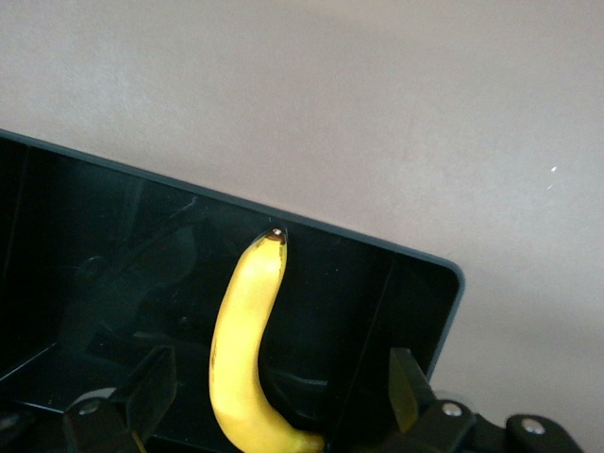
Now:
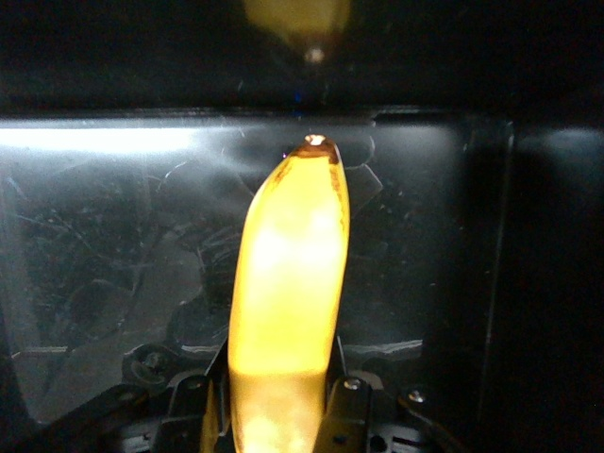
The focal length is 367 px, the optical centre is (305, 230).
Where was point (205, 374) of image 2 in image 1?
on the gripper
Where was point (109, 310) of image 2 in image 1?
[170, 287]
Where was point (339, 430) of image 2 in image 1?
on the gripper
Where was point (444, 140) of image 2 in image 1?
[363, 251]
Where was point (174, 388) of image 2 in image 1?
on the gripper
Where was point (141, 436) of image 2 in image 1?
on the gripper
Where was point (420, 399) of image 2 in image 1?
on the gripper
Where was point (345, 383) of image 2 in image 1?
on the gripper
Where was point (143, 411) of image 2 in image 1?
on the gripper
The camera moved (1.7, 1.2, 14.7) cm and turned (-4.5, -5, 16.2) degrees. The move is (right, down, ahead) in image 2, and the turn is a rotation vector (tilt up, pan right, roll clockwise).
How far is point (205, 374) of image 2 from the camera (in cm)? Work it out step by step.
Same point in image 1: it moves with the camera, so can't triangulate
Depth ≈ 12.8 cm
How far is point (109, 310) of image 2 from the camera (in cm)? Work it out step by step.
Same point in image 1: (170, 287)
Lens distortion: small
Without the rotation = (170, 287) rotated by (4.5, 5, -16.2) degrees = (223, 287)
Shift in x = 223 - 109 = 114 px
Pixels from centre = 223 - 305 = -82 px
Depth = (focal length × move right - pixels from centre × move ahead) / shift = (367 × 1.7 - (-82) × 14.7) / 114 = (623.9 - (-1205.4)) / 114 = 1829.3 / 114 = 16.0 cm
